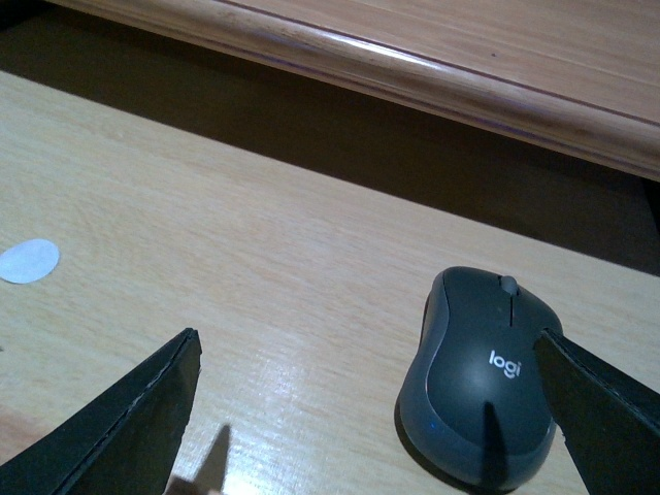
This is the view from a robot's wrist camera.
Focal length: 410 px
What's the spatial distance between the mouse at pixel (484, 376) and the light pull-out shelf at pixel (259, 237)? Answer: Roughly 12.6 cm.
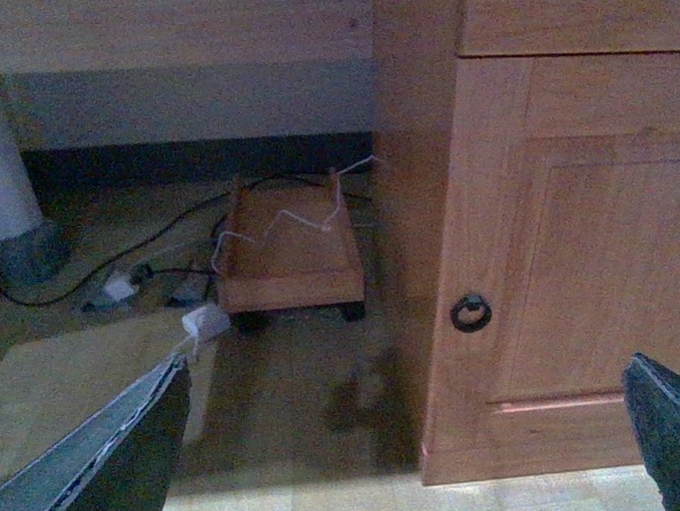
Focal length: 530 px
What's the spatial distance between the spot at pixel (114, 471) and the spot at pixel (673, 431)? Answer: Roughly 8.7 cm.
